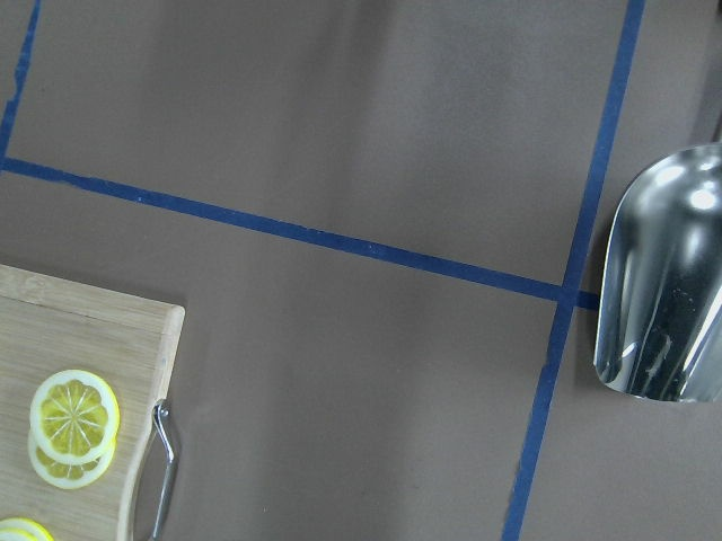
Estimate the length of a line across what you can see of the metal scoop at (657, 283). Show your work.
Actual span ≈ 13.3 cm
Endpoints: (657, 162), (657, 399)
Span in pixels = 399 - 162 = 237 px
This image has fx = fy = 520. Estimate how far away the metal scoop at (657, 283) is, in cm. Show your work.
Depth = focal length · actual span / span in pixels = 520 · 13.3 / 237 = 29.2 cm
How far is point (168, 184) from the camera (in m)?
0.354
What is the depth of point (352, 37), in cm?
34.5
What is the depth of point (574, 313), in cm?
32.0
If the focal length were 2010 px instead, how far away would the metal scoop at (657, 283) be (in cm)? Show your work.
Depth = focal length · actual span / span in pixels = 2010 · 13.3 / 237 = 112.8 cm
